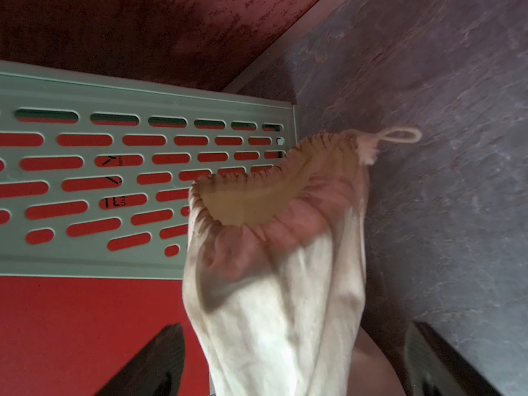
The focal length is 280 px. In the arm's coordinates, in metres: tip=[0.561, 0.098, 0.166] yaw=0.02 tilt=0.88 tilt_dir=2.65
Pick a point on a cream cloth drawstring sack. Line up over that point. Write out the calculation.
Cream cloth drawstring sack: at (275, 257)
Spot straight below the gripper: (447, 248)
Offset right in the picture ≈ -0.004 m
Offset up in the picture ≈ 0.027 m (measured parallel to the ground, though from here the point appears below the landing spot)
Picture right, in the arm's axes = (cos(yaw), sin(yaw)) = (cos(0.02), sin(0.02)) = (1.000, 0.020)
Picture up, in the arm's axes = (-sin(yaw), cos(yaw)) = (-0.020, 1.000)
Move = offset right * picture right + offset up * picture up = -0.004 * (1.000, 0.020) + 0.027 * (-0.020, 1.000) = (-0.005, 0.027) m
Goal = tip + move = (0.561, 0.098) + (-0.005, 0.027) = (0.556, 0.125) m
Length of the move = sqrt((-0.005)^2 + 0.027^2) = 0.027 m
Lined up before moving (within 0.02 m)? 0.027 >= 0.02, so no
